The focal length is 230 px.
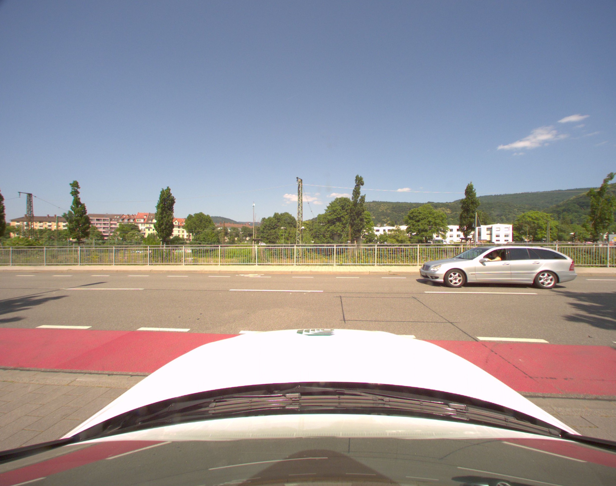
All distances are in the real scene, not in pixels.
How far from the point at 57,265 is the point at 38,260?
112 cm

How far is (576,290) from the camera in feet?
22.6

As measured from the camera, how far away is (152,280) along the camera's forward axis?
9.62m

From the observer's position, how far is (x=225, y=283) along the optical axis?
8.70 metres

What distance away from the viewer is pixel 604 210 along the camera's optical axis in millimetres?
13481

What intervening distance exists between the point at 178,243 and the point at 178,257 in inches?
48.1

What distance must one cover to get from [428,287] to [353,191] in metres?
9.71

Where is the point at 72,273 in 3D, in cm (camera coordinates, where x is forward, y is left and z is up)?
(1254, 1303, -171)

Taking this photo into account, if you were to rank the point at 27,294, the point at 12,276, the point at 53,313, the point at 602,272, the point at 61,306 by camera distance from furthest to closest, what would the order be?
the point at 12,276 → the point at 602,272 → the point at 27,294 → the point at 61,306 → the point at 53,313

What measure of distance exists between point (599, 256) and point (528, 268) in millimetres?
10635

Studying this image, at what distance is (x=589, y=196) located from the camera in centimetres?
1418

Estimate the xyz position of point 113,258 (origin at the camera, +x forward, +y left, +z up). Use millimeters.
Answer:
(15429, 13297, -1141)

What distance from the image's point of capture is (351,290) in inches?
281

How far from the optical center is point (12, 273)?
12933mm

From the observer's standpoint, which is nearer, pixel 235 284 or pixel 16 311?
pixel 16 311

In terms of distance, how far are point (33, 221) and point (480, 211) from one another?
206 ft

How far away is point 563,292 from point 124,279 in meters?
15.7

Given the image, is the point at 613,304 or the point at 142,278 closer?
the point at 613,304

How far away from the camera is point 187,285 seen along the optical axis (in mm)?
8367

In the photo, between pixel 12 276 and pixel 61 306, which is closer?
pixel 61 306

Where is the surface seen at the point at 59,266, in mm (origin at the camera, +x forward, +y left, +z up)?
(15239, 16730, -1615)

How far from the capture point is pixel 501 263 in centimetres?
751

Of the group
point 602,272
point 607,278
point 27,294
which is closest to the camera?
point 27,294
